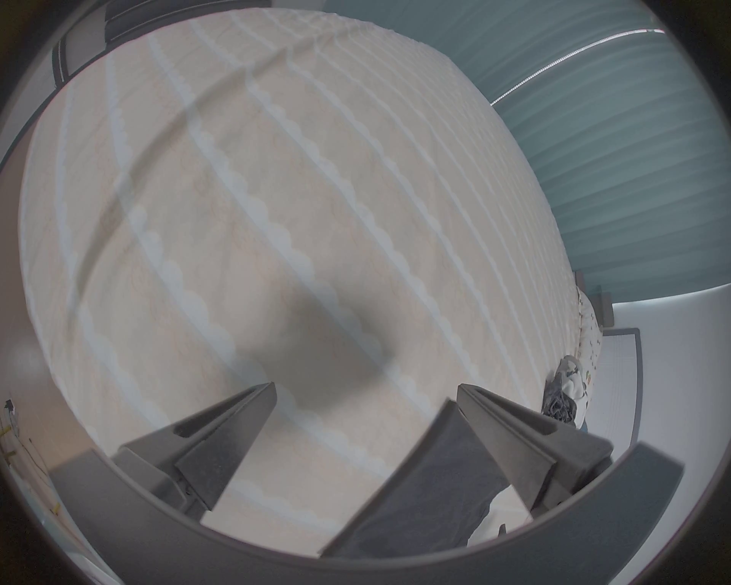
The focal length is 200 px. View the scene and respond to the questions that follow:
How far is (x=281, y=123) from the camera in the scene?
145 mm

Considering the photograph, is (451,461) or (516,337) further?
(516,337)

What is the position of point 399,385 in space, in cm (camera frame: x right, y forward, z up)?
(3.3, 17.2, -8.6)

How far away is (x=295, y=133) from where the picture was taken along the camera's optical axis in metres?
0.152

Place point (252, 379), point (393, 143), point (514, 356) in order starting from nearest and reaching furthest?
point (252, 379), point (393, 143), point (514, 356)

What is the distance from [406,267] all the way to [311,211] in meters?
0.102

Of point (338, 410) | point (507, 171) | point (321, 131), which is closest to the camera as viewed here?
point (338, 410)

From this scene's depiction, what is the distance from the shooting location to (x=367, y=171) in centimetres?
18.4

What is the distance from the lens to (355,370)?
15.3cm

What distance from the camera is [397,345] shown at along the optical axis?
175 mm

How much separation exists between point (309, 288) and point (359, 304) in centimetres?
4.3

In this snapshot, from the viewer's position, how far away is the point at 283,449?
0.383 ft

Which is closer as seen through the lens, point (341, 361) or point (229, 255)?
point (229, 255)

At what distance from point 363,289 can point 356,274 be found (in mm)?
14

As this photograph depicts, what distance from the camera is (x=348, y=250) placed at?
0.164 m

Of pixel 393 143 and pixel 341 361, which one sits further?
pixel 393 143

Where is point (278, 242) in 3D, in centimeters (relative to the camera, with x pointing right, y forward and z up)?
(-6.3, 13.7, 3.8)

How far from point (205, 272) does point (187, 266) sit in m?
0.014

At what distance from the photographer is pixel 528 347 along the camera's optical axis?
328 mm

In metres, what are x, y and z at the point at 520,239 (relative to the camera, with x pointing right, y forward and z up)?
(0.354, 0.367, 0.121)

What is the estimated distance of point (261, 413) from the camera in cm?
7.6

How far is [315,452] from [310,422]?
27 millimetres

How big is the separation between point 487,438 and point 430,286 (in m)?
0.158
